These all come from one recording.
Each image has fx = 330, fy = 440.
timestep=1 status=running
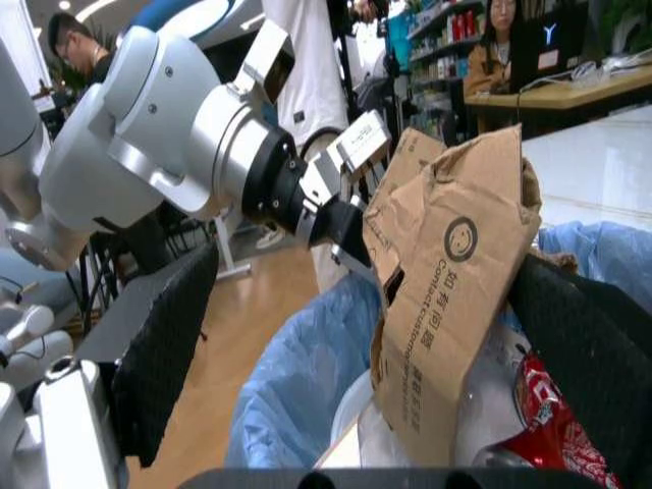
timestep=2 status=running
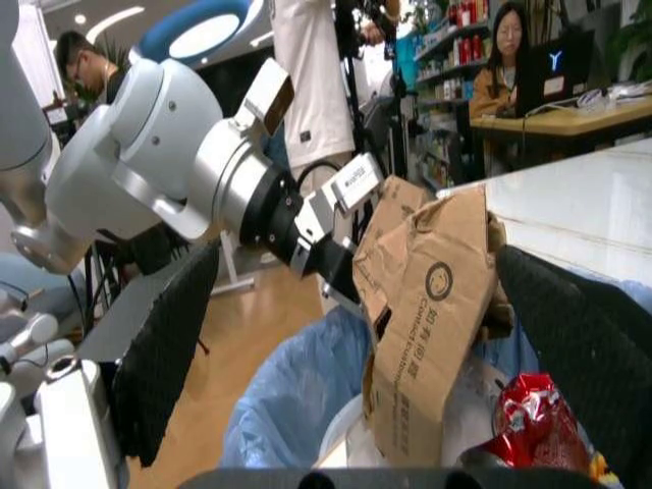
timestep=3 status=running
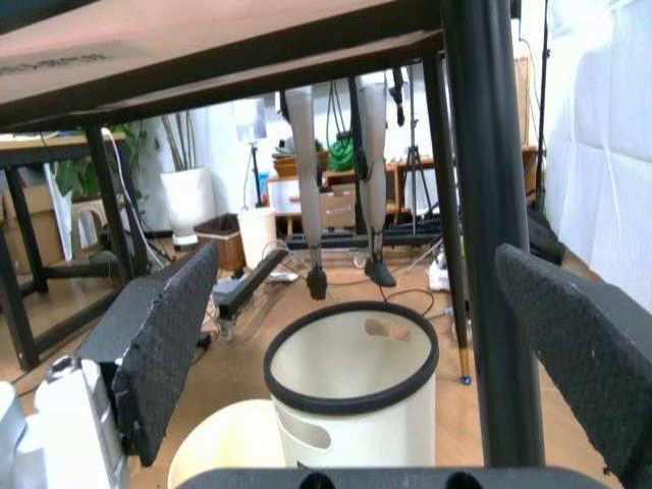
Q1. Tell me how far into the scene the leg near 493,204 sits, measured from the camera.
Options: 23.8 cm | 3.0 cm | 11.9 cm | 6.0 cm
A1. 23.8 cm

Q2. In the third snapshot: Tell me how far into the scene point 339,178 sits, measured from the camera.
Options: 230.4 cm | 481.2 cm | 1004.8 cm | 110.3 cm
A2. 230.4 cm

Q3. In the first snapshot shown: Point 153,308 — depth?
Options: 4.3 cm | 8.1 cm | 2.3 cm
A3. 8.1 cm

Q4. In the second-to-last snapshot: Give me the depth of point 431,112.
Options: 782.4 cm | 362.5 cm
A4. 362.5 cm

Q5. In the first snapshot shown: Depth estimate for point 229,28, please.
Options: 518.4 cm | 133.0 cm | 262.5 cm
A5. 518.4 cm

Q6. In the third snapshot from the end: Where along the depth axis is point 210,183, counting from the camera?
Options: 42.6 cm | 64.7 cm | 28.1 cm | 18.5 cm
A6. 28.1 cm

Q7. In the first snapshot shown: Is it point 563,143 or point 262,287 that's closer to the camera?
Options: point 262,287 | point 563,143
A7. point 563,143

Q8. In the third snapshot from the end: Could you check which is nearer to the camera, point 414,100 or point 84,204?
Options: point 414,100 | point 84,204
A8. point 84,204

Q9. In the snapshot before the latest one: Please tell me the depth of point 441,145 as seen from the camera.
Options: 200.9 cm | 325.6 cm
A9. 325.6 cm

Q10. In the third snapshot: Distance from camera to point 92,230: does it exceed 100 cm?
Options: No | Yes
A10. Yes

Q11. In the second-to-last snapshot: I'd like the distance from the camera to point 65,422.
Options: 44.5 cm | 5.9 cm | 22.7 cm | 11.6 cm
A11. 5.9 cm

